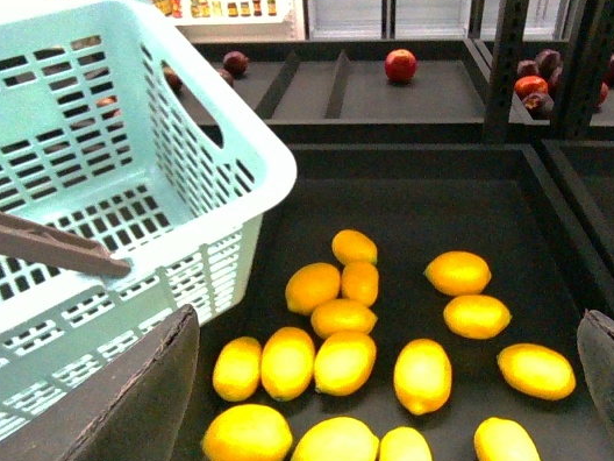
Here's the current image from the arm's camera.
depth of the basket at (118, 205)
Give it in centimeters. Estimated at 49.0 centimeters.
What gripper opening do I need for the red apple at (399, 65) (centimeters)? Looks like 9.6 centimeters.
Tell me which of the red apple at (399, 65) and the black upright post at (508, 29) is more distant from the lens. The red apple is deeper.
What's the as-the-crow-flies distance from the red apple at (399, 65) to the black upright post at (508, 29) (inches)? Around 21.7 inches.
